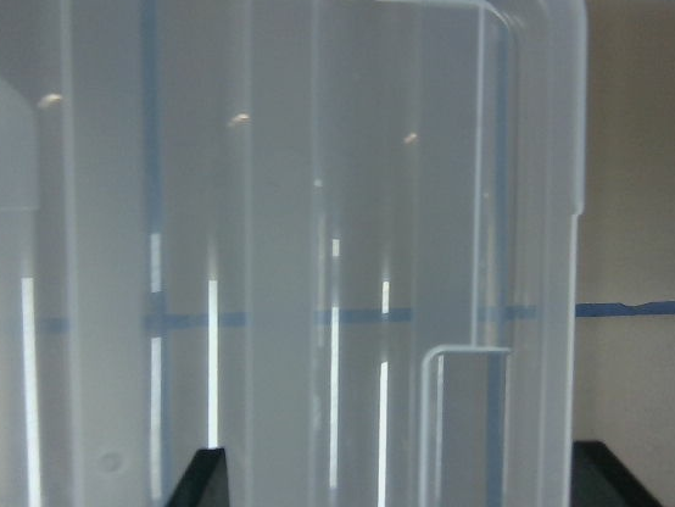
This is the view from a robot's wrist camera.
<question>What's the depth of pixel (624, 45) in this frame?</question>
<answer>The camera is 40.8 centimeters from pixel (624, 45).</answer>
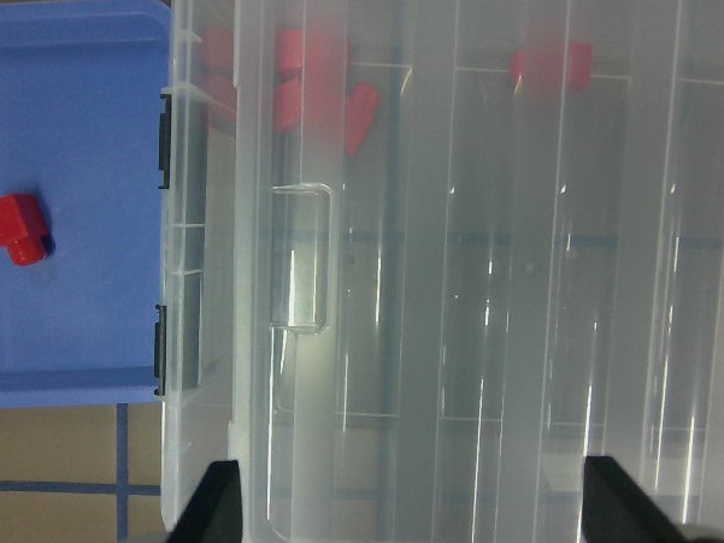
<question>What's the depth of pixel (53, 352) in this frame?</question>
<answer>The camera is 49.4 centimeters from pixel (53, 352).</answer>
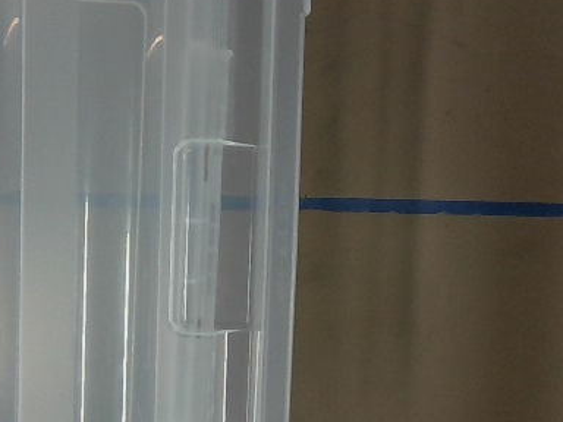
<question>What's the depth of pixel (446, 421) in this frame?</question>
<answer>The camera is 49.9 centimeters from pixel (446, 421).</answer>
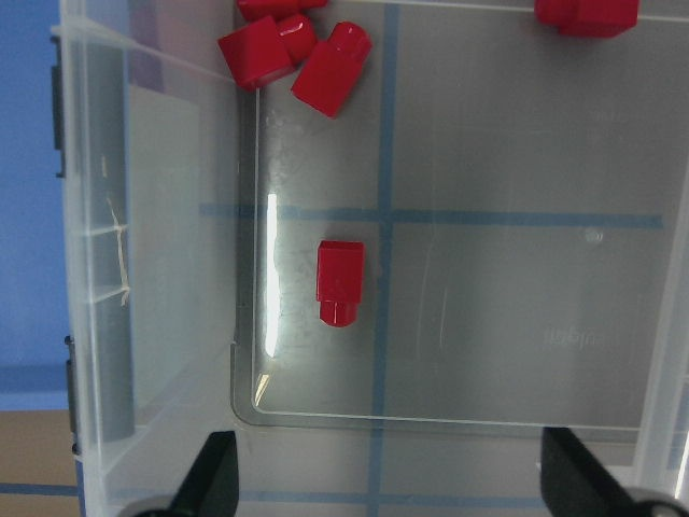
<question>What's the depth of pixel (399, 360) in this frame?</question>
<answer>The camera is 38.6 centimeters from pixel (399, 360).</answer>
